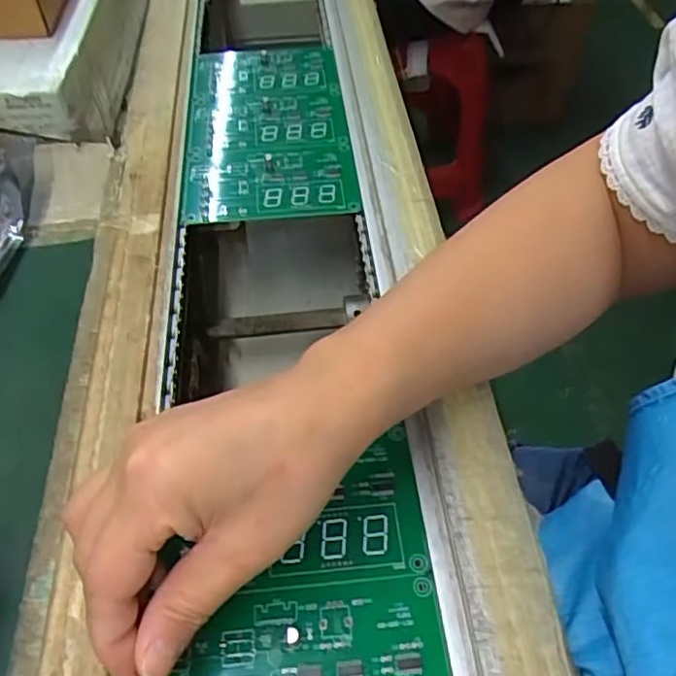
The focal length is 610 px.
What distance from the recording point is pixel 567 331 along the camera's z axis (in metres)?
0.32

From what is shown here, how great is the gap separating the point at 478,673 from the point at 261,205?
1.024ft

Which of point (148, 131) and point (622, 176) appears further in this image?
point (148, 131)

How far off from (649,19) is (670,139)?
7.238 ft

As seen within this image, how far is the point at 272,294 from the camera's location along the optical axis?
511 mm

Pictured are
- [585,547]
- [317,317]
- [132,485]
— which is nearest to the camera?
[132,485]

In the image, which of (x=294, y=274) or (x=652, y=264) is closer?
(x=652, y=264)

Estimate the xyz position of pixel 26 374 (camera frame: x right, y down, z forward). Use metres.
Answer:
(-0.165, 0.019, 0.324)

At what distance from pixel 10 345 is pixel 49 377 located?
0.117 feet

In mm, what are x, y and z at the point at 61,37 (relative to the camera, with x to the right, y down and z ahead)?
(-229, -249, 507)

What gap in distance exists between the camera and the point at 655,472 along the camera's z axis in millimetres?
289

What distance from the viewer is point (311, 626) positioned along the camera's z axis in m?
0.26

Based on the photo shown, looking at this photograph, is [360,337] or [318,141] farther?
[318,141]

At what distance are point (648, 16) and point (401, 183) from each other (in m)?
2.10

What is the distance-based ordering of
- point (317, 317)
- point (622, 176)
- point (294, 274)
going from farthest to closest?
point (294, 274)
point (317, 317)
point (622, 176)

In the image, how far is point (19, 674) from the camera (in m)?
0.24

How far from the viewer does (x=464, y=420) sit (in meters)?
0.30

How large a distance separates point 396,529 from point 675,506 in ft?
0.41

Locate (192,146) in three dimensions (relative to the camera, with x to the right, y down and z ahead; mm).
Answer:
(-113, -150, 478)

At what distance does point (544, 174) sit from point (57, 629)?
316 millimetres

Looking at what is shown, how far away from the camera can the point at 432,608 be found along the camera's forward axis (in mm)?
260

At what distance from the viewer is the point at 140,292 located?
36.4 centimetres

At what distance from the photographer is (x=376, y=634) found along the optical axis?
0.832 feet
